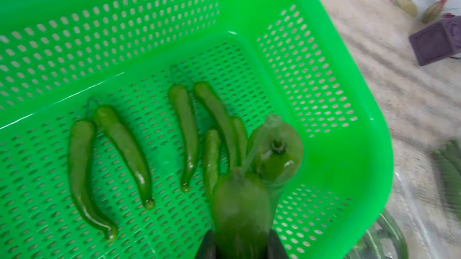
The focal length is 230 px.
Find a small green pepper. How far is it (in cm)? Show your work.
Position in the image: (83, 130)
Opposite edges: (75, 122), (98, 229)
Apparent size = √((98 - 75)² + (229 - 122)²) = 109 px
Real size ≈ 8.9 cm
Distance from the camera = focal length × real size / apparent size = 230 × 8.9 / 109 = 18.8 cm
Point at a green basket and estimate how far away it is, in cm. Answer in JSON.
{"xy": [215, 8], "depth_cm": 24.7}
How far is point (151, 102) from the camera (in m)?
0.243
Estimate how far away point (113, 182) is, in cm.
22.0
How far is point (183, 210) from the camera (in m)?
0.236
